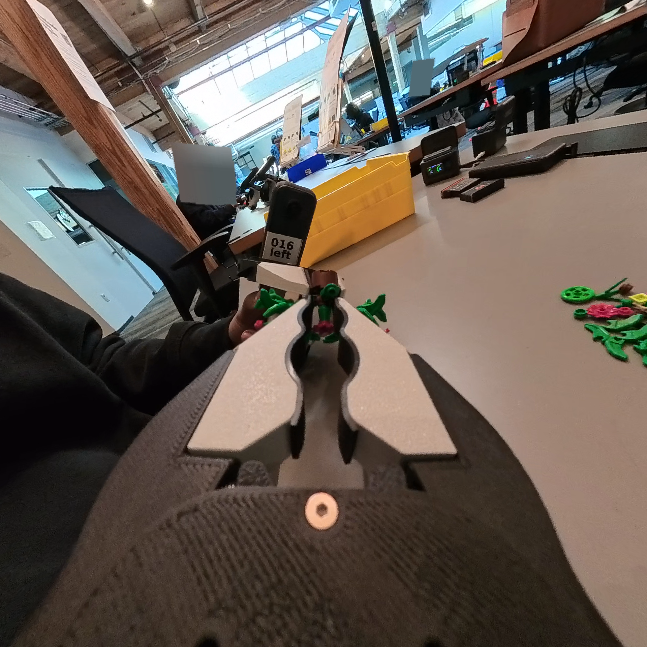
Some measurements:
**For my depth test, please say which of the yellow bin at <357, 199> and point <280, 186> is the farther object.**
The yellow bin at <357, 199>

**How do point <351, 302> and point <341, 42> compare, which is closer to the camera?**
Point <351, 302>

**What's the camera depth reading for point <436, 313>? I need it in cm.**
26.4 cm

**Does the camera see point <597, 188> from a shorter distance than point <171, 111>?**
Yep

**Camera distance of point <585, 192>? I need it in cm.**
32.4 cm

